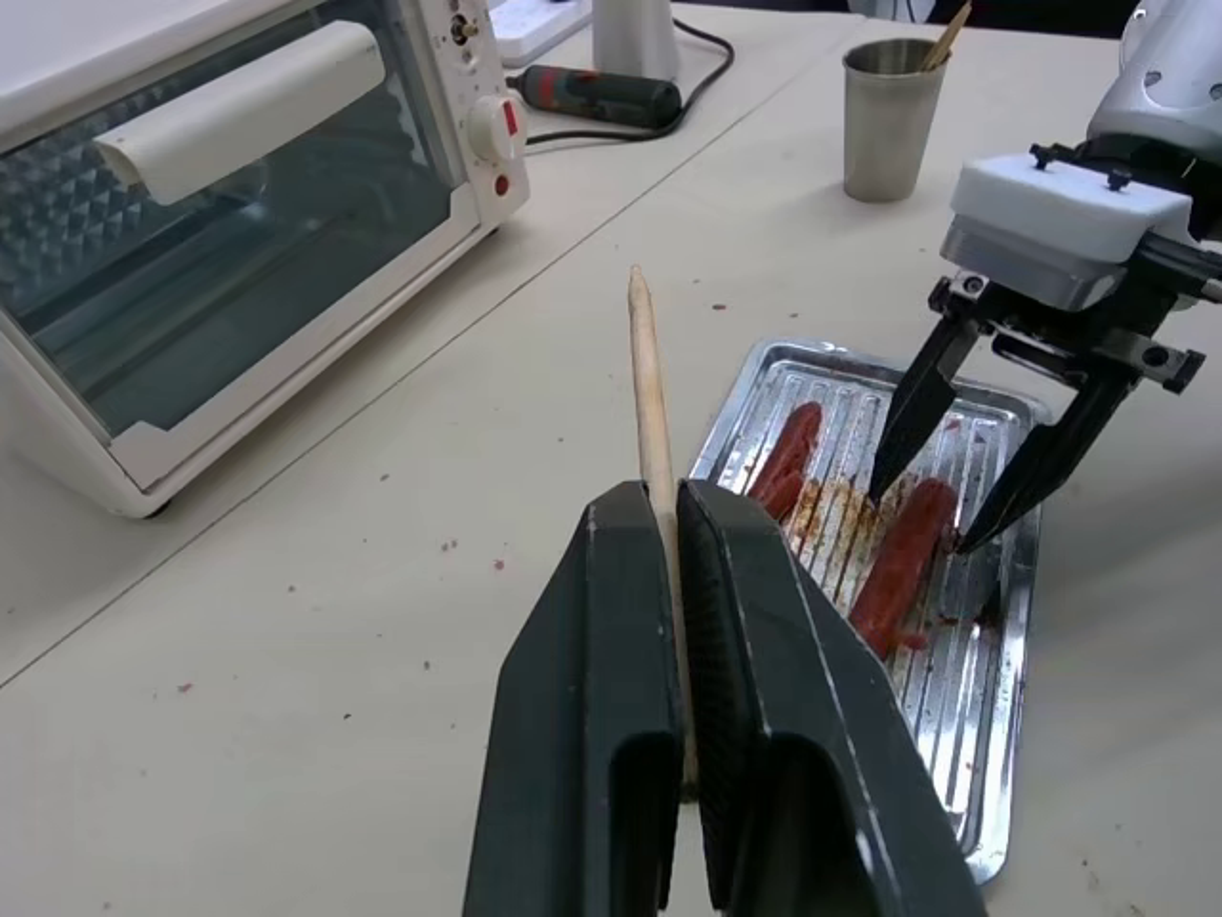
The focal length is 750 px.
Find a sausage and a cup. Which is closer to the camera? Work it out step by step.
Sausage: at (888, 593), depth ≈ 27.7 cm
Cup: at (888, 90), depth ≈ 43.0 cm
Compare the depths: 27.7 < 43.0
Closer to the camera: sausage
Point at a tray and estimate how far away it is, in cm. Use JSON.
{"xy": [957, 682], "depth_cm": 26.1}
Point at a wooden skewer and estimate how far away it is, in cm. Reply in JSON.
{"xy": [646, 371], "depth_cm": 13.5}
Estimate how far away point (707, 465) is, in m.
0.337
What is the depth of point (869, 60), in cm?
46.0
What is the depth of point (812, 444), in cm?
33.4
